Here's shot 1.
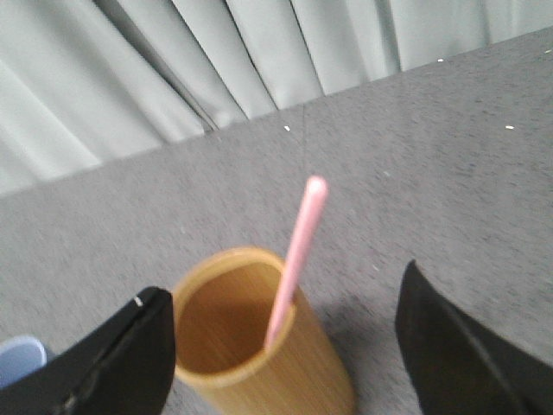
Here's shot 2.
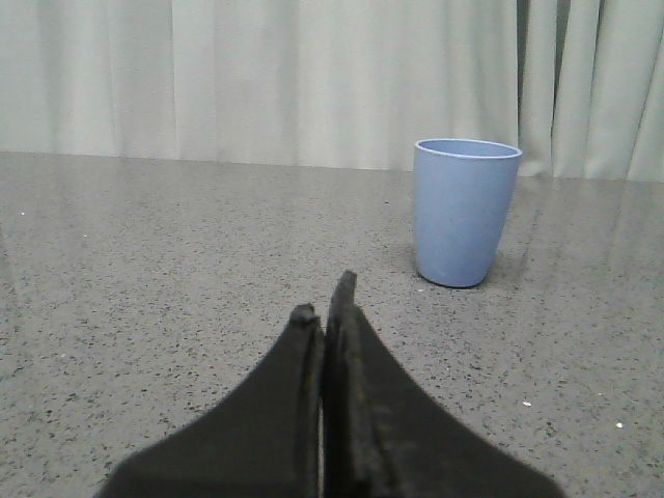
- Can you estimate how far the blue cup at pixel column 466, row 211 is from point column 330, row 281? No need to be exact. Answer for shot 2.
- 12 cm.
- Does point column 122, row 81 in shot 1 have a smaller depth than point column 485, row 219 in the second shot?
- No.
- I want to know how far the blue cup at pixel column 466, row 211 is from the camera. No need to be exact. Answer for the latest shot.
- 37 cm.
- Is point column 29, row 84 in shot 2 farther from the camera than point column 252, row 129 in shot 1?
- Yes.
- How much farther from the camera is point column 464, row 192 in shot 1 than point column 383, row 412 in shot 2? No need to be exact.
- 32 cm.
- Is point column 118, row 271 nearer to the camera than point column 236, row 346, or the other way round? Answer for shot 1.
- Point column 236, row 346.
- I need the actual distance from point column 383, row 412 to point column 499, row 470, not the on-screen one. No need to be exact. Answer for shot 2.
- 2 cm.
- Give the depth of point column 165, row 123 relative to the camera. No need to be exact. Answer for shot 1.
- 66 cm.
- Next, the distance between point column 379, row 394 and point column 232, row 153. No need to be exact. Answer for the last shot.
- 74 cm.
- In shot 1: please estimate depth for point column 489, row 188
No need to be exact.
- 39 cm.
